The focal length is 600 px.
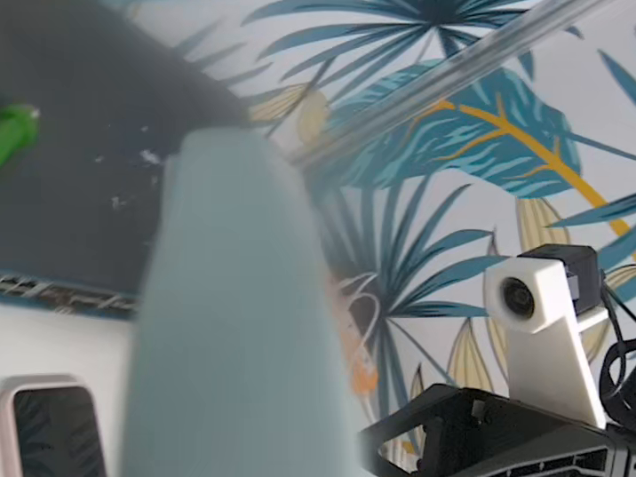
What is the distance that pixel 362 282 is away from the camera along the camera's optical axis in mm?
937

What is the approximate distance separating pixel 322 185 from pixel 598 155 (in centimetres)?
38.5

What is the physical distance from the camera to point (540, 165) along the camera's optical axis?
0.865m

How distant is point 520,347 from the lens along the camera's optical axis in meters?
0.298

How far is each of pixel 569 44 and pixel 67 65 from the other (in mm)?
677

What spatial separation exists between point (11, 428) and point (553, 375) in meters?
0.303

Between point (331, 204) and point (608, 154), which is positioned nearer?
point (608, 154)

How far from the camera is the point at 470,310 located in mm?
868

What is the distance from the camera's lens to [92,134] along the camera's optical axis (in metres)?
0.467

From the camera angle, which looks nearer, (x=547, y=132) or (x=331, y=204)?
(x=547, y=132)

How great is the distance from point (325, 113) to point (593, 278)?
0.669 meters

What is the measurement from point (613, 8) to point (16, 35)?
0.748 meters

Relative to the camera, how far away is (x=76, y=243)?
0.405m

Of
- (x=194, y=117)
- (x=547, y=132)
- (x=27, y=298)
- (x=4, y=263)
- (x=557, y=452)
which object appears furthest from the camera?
(x=547, y=132)

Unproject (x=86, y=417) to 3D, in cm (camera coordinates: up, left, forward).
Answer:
(-11.8, 16.4, 39.2)

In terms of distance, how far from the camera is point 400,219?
3.090 feet

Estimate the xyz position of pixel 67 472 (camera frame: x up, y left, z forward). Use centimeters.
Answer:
(-14.4, 16.5, 36.1)

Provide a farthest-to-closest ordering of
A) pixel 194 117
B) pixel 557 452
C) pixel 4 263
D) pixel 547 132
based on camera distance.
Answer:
pixel 547 132
pixel 194 117
pixel 4 263
pixel 557 452

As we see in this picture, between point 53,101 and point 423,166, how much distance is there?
610 millimetres

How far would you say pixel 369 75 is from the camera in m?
0.891

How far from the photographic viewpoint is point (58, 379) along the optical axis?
396mm

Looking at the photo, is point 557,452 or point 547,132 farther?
point 547,132

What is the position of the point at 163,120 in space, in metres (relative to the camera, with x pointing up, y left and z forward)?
(0.107, 0.153, 0.573)
